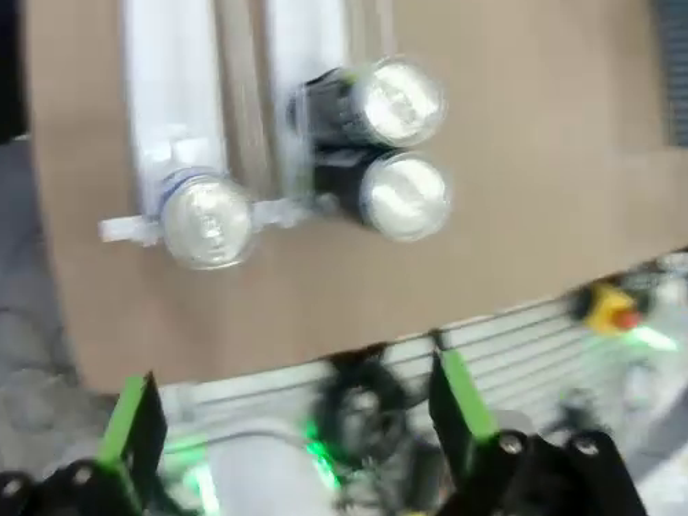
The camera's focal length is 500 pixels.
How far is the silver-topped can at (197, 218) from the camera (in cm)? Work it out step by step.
Actual size ≈ 5.0 cm
Endpoints: (160, 218), (252, 218)
Size in pixels = 252 - 160 = 92 px
Depth = focal length · actual size / size in pixels = 500 · 5.0 / 92 = 27.2 cm
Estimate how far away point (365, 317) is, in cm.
46.0
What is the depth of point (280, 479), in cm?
52.4
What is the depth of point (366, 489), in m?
0.608
